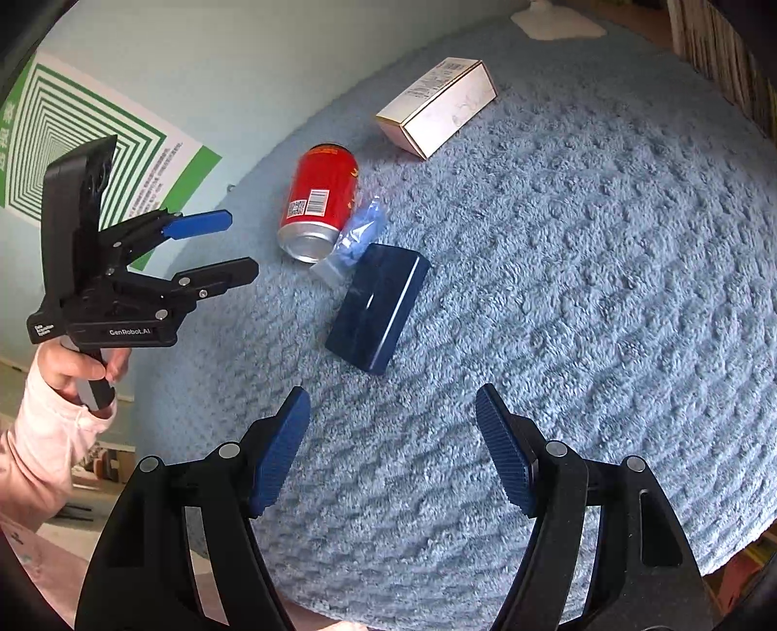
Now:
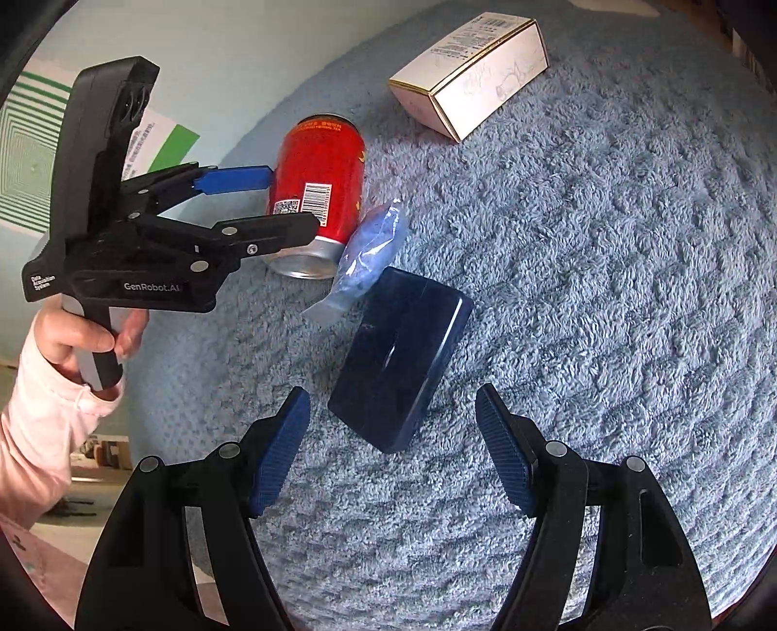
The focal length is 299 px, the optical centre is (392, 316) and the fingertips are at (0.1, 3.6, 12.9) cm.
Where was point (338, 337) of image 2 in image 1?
[336, 301]
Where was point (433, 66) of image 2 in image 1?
[404, 105]
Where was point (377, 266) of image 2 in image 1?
[363, 240]
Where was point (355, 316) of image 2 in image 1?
[348, 284]
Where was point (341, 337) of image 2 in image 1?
[338, 300]
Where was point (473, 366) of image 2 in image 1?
[431, 306]
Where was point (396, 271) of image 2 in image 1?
[378, 245]
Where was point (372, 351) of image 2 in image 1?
[358, 305]
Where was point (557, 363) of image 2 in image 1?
[490, 296]
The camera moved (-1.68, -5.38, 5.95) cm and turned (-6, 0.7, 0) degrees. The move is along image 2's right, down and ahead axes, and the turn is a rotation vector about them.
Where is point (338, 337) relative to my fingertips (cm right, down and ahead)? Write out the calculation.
Match in image 1: (336, 301)
Lens distortion: small
Corrected for the turn = (336, 301) rotated by (6, -0.7, 0) degrees = (332, 269)
Parallax in y = 269 − 337 = -68 px
Pixels from centre = 269 − 316 = -47 px
Depth = (focal length × move down − pixels from centre × move ahead) ÷ parallax = (299 × (-5.38) − (-47) × 5.95) ÷ (-68) = (-1608.62 − (-279.65)) ÷ (-68) = -1328.97 ÷ (-68) = 19.5 cm
Right of the camera = (x − centre x) × depth ÷ focal length = (338 − 392) × 19.5 ÷ 299 = -3.5 cm
Down from the camera = (y − centre y) × depth ÷ focal length = (337 − 316) × 19.5 ÷ 299 = 1.4 cm
From the fingertips = (right, down, depth) − fingertips = (-3.5, 1.4, 19.5) − (0.1, 3.6, 12.9) = (-3.6, -2.2, 6.6) cm
Between the fingers? no
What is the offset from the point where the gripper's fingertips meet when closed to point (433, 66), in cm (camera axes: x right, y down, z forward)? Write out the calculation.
Match in image 1: (404, 105)
Lens distortion: too large to triangulate
Estimated depth ≈ 13.5 cm
Right of the camera ≈ 2.5 cm
Down from the camera ≈ -15.5 cm
From the fingertips = (right, down, depth) − fingertips = (2.5, -15.5, 13.5) − (0.1, 3.6, 12.9) = (2.4, -19.1, 0.6) cm
Between the fingers? no
